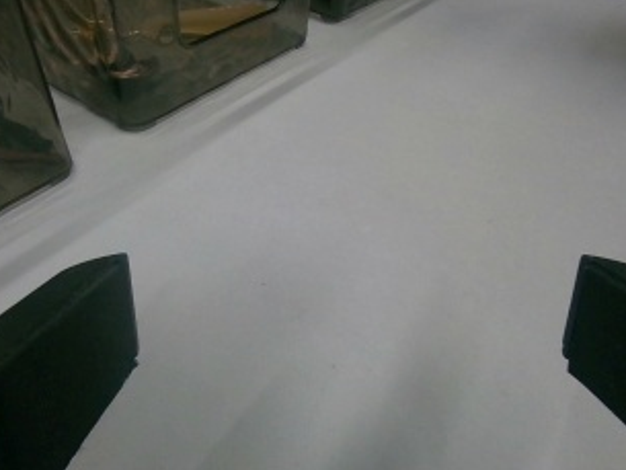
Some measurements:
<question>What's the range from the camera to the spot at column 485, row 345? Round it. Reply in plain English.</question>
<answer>Somewhere near 0.15 m.</answer>
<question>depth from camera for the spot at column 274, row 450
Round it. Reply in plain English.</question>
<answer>The spot at column 274, row 450 sits about 0.12 m away.</answer>
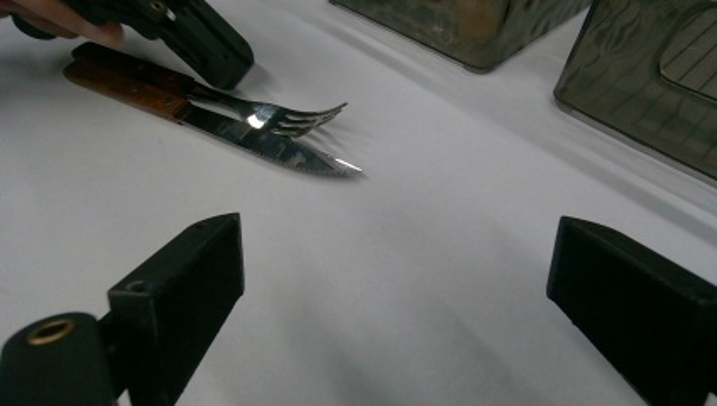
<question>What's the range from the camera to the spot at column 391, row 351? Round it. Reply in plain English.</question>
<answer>Somewhere near 0.12 m.</answer>
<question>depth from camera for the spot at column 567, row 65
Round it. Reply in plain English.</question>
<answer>The spot at column 567, row 65 sits about 0.18 m away.</answer>
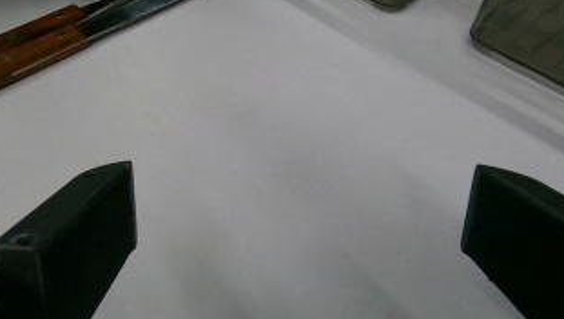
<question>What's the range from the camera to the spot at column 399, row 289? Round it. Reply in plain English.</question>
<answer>Somewhere near 0.13 m.</answer>
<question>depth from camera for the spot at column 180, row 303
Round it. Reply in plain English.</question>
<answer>The spot at column 180, row 303 sits about 0.13 m away.</answer>
